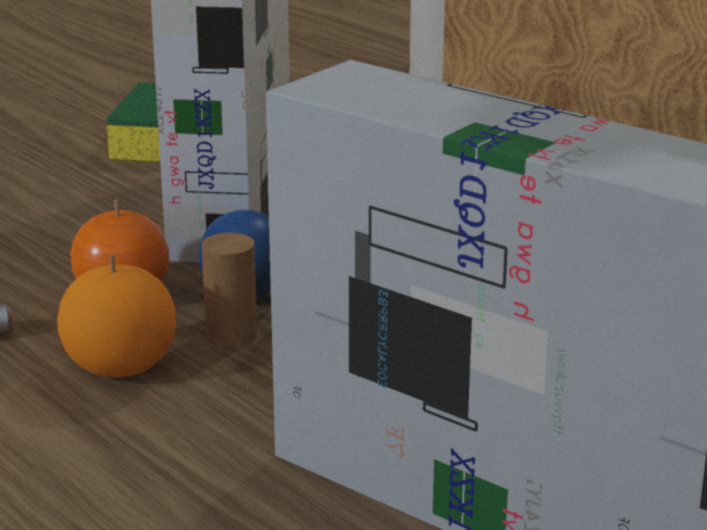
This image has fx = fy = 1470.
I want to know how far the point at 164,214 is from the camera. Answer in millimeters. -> 953 millimeters
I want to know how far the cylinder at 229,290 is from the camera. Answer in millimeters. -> 844 millimeters
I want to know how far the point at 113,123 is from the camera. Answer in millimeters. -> 1121 millimeters
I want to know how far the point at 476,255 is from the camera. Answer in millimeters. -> 625 millimeters
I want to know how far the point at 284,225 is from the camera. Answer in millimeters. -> 692 millimeters
